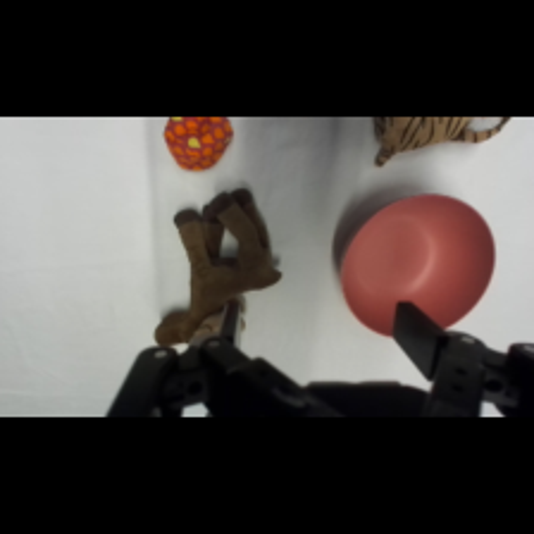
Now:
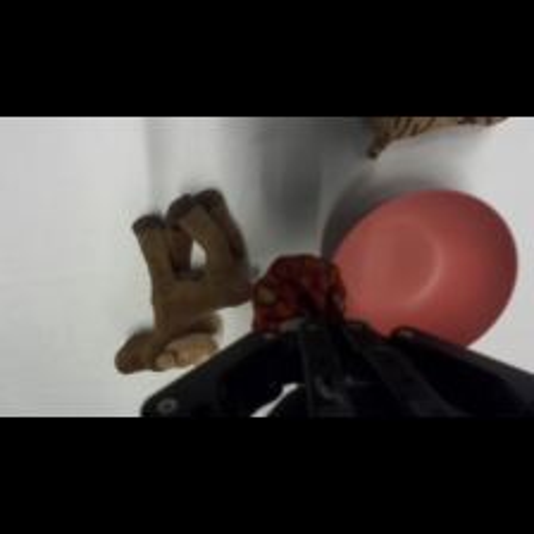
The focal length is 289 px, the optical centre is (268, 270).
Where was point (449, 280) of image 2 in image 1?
[439, 270]
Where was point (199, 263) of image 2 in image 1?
[229, 252]
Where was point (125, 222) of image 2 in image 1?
[165, 216]
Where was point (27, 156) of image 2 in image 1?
[83, 156]
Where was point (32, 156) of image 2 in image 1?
[88, 156]
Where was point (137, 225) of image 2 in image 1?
[177, 218]
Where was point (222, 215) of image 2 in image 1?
[252, 211]
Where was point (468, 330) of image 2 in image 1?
[454, 311]
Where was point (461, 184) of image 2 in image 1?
[451, 191]
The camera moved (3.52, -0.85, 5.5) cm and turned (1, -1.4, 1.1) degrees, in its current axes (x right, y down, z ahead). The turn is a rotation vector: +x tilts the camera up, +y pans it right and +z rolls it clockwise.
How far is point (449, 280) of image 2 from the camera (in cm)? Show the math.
Match in image 1: (439, 270)
Lens distortion: small
Without the rotation = (439, 270) rotated by (-1, 1.4, -1.1) degrees = (449, 272)
Parallax in y = 272 − 280 = -8 px, too small to triangulate
Depth ≈ 32.0 cm
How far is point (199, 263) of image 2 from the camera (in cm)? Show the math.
Match in image 1: (229, 252)
Lens distortion: small
Without the rotation = (229, 252) rotated by (-1, 1.4, -1.1) degrees = (236, 258)
Parallax in x = 236 − 199 = 37 px
Pixels from centre = 236 − 268 = -32 px
Depth = (focal length × move right − pixels from centre × move ahead) ÷ parallax = (289 × 3.52 − (-32) × 5.5) ÷ 37 = (1017.28 − (-176)) ÷ 37 = 1193.28 ÷ 37 = 32.3 cm
